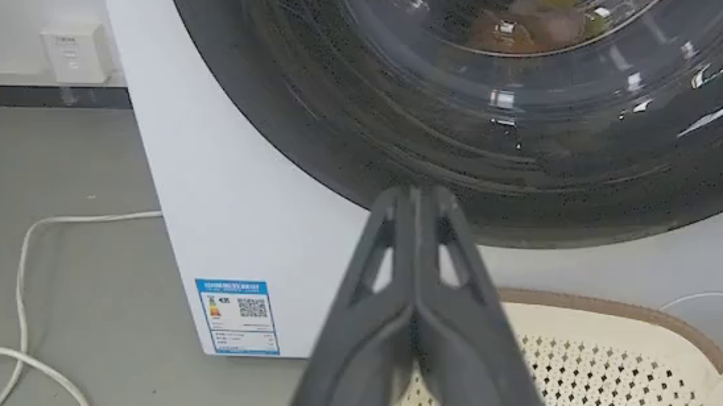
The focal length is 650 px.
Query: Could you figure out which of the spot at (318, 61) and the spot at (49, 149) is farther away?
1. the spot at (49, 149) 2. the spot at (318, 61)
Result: 1
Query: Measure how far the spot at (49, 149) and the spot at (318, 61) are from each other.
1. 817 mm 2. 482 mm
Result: 1
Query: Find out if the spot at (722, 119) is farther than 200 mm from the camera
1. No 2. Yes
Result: 2
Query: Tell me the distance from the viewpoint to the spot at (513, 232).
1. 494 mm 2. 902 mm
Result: 1
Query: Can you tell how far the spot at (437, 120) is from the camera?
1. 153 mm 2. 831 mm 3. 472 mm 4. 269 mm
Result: 3
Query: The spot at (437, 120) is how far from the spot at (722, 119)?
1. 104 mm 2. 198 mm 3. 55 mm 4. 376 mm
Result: 2
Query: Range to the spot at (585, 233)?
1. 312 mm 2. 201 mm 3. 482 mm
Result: 3
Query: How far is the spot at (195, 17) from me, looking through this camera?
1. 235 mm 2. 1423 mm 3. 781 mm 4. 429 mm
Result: 4
